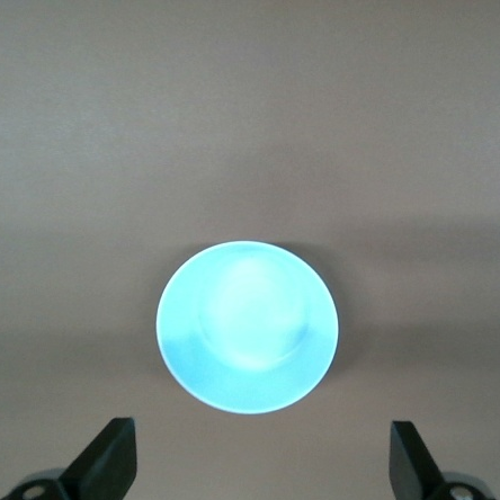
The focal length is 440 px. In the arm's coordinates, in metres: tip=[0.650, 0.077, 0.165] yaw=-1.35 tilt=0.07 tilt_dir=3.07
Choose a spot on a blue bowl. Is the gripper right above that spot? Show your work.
Blue bowl: at (246, 323)
Where the gripper would land: (283, 312)
Error right in the image ≈ -0.028 m
Error up in the image ≈ -0.009 m
Image right, in the arm's axes = (cos(yaw), sin(yaw)) = (cos(-1.35), sin(-1.35)) = (0.219, -0.976)
Image up, in the arm's axes = (-sin(yaw), cos(yaw)) = (0.976, 0.219)
Move = error right × image right + error up × image up = -0.028 × (0.219, -0.976) + (-0.009) × (0.976, 0.219) = (-0.015, 0.025) m
New position = tip + move = (0.650, 0.077) + (-0.015, 0.025) = (0.635, 0.102) m
Length of the move = √((-0.015)² + 0.025²) = 0.029 m
Lined up (within 0.02 m)? 0.029 ≥ 0.02, so no
